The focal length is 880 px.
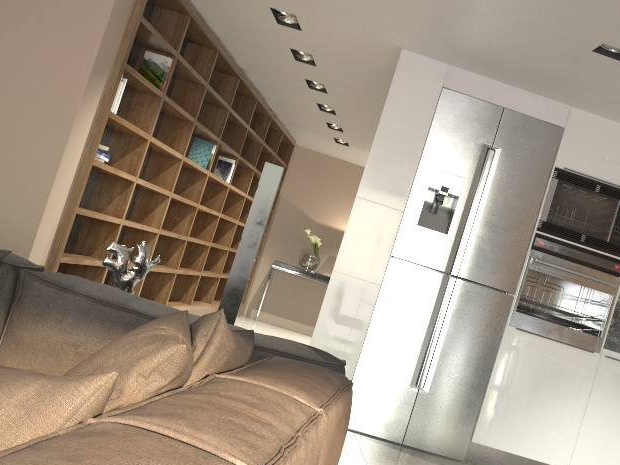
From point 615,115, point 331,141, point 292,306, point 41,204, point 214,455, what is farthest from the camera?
point 292,306

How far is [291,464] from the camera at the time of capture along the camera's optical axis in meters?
1.45

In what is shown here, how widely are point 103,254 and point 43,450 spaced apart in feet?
18.3

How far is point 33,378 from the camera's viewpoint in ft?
4.72

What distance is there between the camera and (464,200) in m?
5.78

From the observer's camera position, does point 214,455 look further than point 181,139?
No

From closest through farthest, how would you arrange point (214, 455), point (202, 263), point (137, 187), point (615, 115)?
point (214, 455) → point (615, 115) → point (137, 187) → point (202, 263)

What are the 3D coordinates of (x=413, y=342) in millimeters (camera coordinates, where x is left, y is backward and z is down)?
(-681, -5747, 723)

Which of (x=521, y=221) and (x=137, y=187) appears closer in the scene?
(x=521, y=221)

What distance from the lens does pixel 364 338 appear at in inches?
226

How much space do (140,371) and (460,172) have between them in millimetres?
4397

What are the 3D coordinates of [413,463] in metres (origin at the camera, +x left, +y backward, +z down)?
(-0.62, -5.23, 1.38)

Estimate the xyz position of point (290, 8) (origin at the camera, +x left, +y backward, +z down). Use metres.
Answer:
(0.12, -5.74, -1.45)

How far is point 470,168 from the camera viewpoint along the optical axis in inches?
228

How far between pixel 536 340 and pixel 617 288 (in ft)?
2.18

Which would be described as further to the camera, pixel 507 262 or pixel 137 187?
pixel 137 187

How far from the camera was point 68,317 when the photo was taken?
272 cm

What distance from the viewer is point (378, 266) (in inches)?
227

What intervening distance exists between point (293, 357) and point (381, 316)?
3.13 metres

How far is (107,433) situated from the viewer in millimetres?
1165

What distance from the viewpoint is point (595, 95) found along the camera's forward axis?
540 cm

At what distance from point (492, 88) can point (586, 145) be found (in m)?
0.75

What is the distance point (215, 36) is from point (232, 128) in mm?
2134
